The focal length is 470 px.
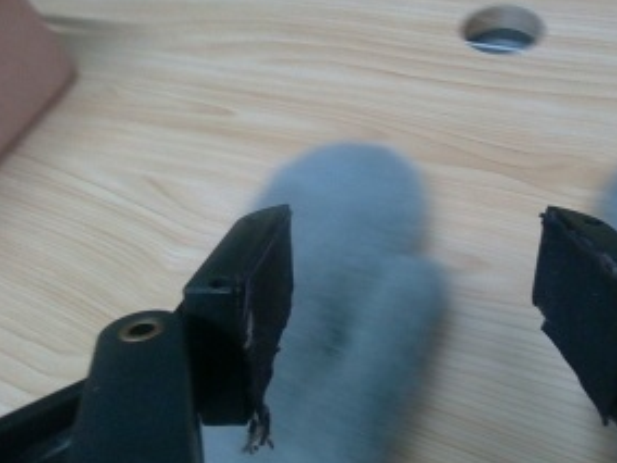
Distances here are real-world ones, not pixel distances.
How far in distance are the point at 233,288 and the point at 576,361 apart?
0.063 metres

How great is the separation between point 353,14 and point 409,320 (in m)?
0.227

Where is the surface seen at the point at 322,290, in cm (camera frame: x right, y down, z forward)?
(0.7, 2.6, 21.2)

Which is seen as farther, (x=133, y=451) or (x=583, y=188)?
(x=583, y=188)

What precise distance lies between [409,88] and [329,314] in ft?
0.473

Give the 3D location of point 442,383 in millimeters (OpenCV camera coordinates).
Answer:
(52, 59, 177)

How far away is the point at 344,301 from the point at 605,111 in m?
0.166

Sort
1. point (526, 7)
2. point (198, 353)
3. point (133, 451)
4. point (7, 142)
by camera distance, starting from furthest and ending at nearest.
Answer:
point (7, 142)
point (526, 7)
point (198, 353)
point (133, 451)

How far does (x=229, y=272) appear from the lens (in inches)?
3.09

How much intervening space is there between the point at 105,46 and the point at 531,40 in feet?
0.988

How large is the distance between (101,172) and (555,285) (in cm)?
26.6

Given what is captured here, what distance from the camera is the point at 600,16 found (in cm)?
26.3

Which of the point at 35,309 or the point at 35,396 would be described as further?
the point at 35,309

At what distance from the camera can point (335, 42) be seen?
30.9cm

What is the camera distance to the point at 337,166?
0.250 m

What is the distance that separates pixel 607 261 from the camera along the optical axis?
0.073 m

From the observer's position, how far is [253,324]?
0.080 meters

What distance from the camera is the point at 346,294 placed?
208mm

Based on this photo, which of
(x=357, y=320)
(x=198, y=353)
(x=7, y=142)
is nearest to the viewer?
(x=198, y=353)

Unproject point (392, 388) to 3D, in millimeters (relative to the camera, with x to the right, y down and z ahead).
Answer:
(33, 61, 181)

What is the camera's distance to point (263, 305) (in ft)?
0.280

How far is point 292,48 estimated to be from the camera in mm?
315

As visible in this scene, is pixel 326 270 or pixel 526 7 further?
pixel 526 7
